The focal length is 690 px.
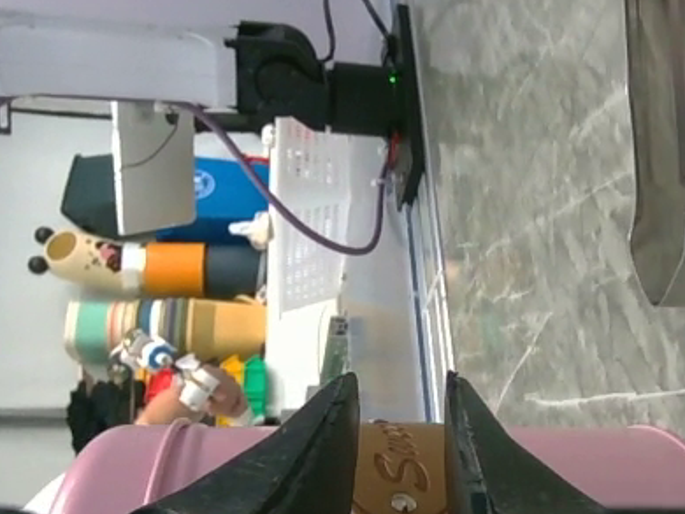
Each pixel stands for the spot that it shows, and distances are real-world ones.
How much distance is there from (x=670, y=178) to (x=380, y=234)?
574 millimetres

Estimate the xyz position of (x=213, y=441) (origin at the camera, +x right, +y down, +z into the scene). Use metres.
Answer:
(-0.031, 0.045, 0.171)

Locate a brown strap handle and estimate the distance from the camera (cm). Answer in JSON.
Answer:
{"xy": [396, 486], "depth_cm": 15.7}

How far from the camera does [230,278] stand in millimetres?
2940

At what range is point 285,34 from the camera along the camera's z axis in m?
0.59

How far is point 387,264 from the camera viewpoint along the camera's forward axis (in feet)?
2.33

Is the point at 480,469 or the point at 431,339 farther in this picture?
the point at 431,339

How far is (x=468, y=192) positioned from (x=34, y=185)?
10.784ft

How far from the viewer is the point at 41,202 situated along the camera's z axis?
333.4 cm

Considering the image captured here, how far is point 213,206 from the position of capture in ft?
9.85

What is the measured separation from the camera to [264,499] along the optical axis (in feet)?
0.27

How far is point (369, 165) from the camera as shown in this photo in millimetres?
869

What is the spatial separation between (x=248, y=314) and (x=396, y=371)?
2238mm

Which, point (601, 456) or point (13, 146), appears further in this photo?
point (13, 146)

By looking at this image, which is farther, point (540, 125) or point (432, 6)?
point (432, 6)

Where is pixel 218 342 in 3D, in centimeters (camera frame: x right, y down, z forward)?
(-48.7, 34.6, 280.9)

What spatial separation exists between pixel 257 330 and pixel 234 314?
0.11 metres

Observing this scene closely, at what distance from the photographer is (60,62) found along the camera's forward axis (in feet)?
1.88
